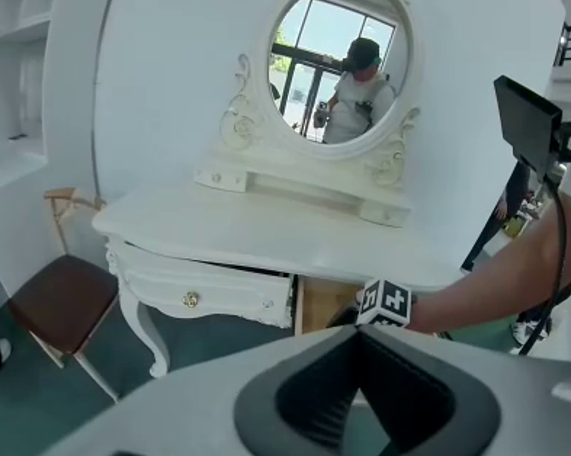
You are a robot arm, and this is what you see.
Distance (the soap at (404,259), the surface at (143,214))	No soap in view
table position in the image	(270,233)
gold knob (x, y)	(192,296)
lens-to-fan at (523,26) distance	No fan in view
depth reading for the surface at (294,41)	62.6 cm
